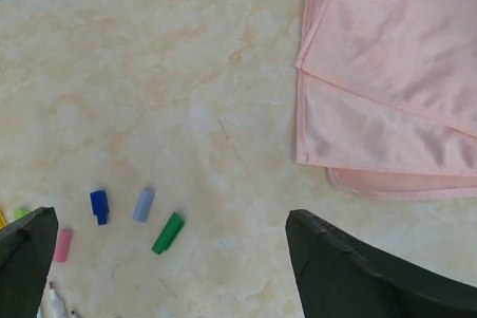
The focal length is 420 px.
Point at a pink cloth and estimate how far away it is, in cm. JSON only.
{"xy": [409, 61], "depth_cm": 37.4}
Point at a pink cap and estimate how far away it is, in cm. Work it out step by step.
Location: (68, 232)
Edges: (59, 261), (66, 228)
Size in pixels = sqrt((66 - 59)**2 + (261 - 228)**2) = 34 px
True size ~ 3.3 cm
Distance = focal length * true size / size in pixels = 420 * 3.3 / 34 = 40.8 cm
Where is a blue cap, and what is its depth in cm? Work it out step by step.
Location: (139, 214)
Edges: (138, 221), (149, 188)
Size in pixels = sqrt((149 - 138)**2 + (221 - 188)**2) = 35 px
True size ~ 3.4 cm
Distance = focal length * true size / size in pixels = 420 * 3.4 / 35 = 40.8 cm
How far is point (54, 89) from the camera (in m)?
0.450
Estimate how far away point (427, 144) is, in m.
0.360
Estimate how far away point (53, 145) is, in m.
0.438
